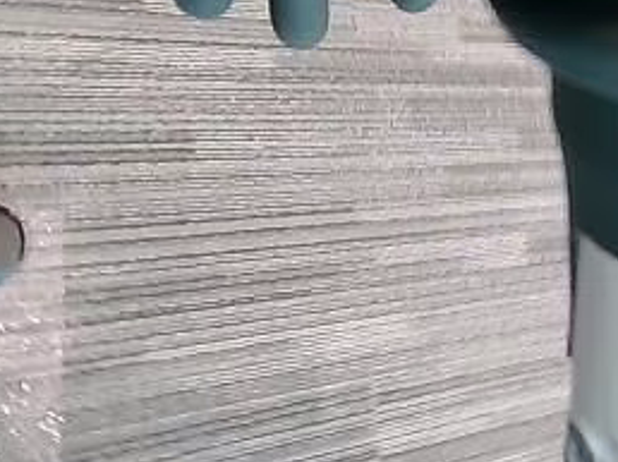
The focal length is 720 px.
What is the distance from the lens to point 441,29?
2.378ft

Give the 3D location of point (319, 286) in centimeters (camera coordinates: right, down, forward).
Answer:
(1.1, 5.0, 68.8)

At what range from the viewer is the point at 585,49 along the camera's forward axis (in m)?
0.065

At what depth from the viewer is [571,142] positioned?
0.266 ft

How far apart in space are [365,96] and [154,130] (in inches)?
7.87

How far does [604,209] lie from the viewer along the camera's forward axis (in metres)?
0.080

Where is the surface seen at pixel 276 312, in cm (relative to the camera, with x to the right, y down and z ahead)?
(-2.8, 7.2, 67.6)

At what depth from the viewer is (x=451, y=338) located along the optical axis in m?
0.731

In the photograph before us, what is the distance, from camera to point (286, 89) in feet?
2.217

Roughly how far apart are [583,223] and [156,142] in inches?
23.00

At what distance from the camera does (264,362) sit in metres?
0.674

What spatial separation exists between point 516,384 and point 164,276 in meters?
0.378

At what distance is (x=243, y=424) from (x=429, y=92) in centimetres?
36.2

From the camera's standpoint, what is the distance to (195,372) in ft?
2.149

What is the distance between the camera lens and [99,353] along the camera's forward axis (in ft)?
2.075

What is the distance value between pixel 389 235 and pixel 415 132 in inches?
4.23

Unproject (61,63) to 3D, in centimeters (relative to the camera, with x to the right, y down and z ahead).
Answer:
(-20.1, -13.9, 61.5)

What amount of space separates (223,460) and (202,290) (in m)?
0.148
